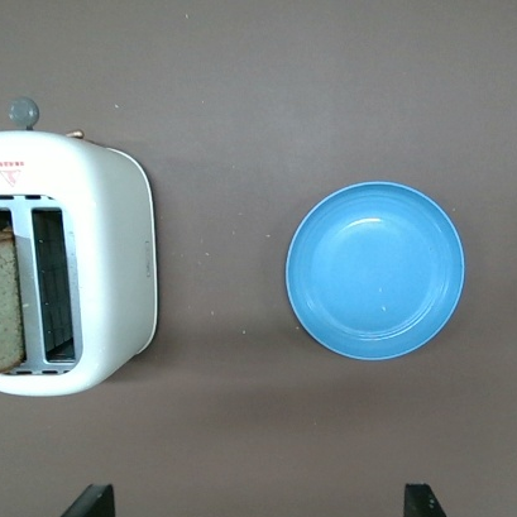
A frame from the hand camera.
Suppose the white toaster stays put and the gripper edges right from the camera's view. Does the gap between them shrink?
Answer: No
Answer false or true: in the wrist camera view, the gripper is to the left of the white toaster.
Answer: False
